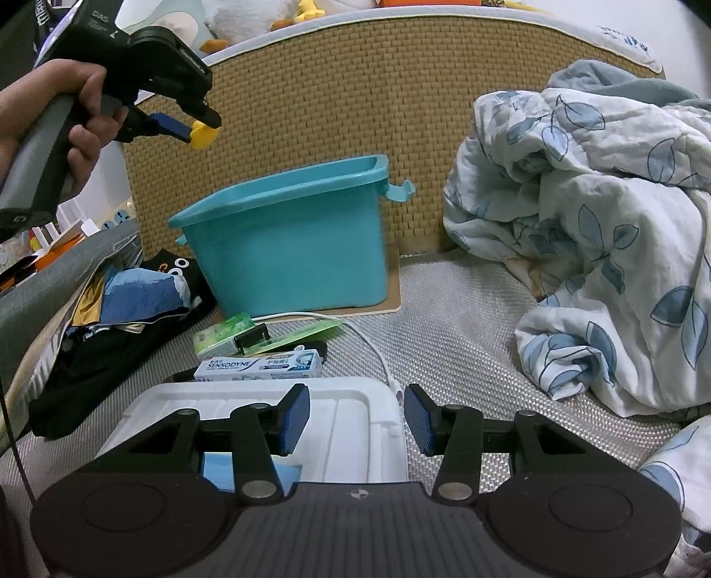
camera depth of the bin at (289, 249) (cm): 34.5
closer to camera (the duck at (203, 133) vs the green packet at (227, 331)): duck
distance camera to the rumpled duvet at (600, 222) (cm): 19.3
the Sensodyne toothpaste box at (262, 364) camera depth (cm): 28.3
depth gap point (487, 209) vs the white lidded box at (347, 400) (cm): 11.2
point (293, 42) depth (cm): 40.4
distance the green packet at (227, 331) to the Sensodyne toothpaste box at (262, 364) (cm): 8.9
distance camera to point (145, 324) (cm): 39.9
